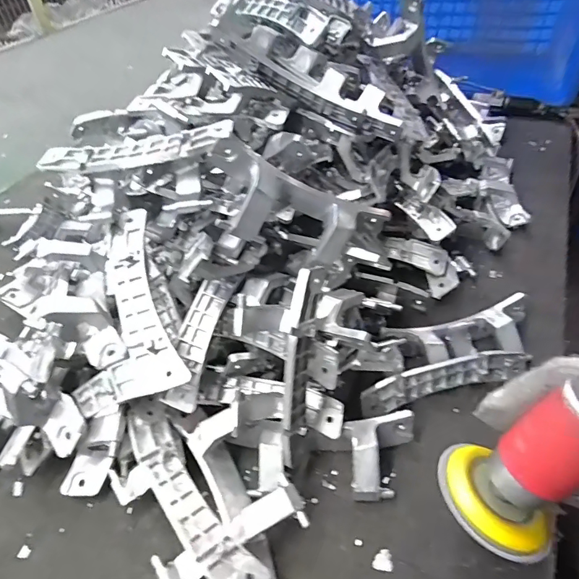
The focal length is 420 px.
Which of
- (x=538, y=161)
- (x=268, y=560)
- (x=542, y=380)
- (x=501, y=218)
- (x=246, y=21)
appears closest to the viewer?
(x=542, y=380)

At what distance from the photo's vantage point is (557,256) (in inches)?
20.30

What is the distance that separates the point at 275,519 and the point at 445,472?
117 mm

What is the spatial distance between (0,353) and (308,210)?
0.29 meters

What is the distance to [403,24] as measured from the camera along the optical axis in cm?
46.7

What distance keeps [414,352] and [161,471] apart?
0.25m

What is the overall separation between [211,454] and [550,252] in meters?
0.45

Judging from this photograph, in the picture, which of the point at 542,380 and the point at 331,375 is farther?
the point at 331,375

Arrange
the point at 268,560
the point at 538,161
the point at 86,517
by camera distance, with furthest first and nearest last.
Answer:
the point at 538,161 > the point at 86,517 > the point at 268,560

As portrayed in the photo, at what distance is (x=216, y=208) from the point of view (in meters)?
0.33

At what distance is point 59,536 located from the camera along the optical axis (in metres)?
0.31

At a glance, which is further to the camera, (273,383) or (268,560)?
(273,383)

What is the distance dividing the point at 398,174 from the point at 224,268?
0.811 feet

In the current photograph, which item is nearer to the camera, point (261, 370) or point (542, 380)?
point (542, 380)

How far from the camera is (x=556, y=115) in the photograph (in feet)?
2.50

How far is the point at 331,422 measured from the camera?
0.34 metres

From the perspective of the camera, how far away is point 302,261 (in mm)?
393

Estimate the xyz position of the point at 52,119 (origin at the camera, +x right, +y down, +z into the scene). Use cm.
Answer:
(-52.9, -37.8, 92.3)

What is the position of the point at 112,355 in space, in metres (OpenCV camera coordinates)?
(-0.140, 0.052, 0.329)

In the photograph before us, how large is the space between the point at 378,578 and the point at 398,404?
0.13 m

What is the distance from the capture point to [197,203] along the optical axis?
320 millimetres

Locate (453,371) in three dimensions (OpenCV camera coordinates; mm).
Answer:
(142, 72, 374)

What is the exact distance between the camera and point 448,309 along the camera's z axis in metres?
0.46
